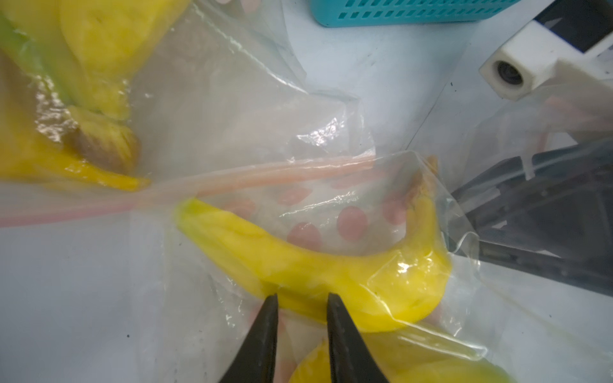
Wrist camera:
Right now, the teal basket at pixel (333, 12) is 18.9 cm from the gripper tips.
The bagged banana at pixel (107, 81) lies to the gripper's left.
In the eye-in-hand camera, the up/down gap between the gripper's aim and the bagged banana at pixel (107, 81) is 8.3 cm up.
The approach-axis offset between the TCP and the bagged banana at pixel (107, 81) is 5.2 cm.
